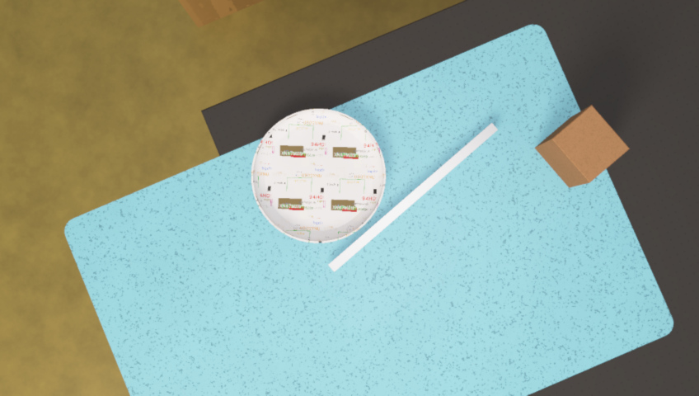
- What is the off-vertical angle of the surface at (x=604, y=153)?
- 90 deg
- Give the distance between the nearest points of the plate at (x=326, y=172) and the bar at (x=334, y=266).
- 0.4in
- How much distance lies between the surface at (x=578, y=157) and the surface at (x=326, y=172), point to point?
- 12.2in
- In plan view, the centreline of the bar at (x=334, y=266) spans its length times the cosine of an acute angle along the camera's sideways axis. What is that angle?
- 41 deg
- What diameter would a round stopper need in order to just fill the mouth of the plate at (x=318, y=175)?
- 6.5in
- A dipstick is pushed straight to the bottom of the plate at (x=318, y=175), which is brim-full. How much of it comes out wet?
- 0.6in
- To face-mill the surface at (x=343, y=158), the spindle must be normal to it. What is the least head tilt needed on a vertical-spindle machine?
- 0 deg
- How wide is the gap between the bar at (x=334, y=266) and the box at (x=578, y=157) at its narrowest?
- 2.1in
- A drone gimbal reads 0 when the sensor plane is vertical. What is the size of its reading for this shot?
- 87 deg
